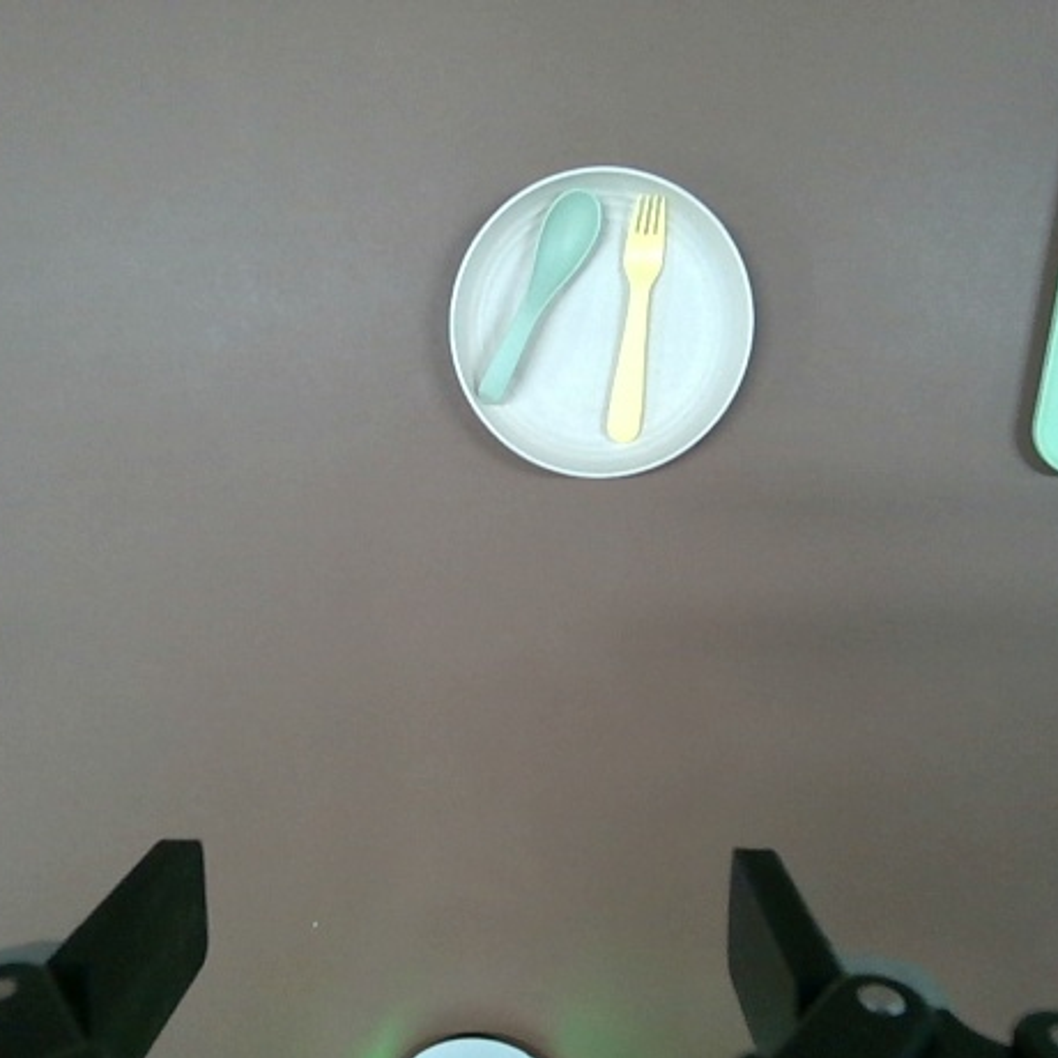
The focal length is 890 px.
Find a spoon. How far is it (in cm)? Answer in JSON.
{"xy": [571, 224], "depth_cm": 57.8}
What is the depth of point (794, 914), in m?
0.127
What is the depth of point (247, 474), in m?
0.635
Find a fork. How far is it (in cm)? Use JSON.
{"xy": [647, 224], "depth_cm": 58.4}
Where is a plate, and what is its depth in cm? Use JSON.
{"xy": [550, 419], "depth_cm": 62.0}
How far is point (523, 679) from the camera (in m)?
0.662
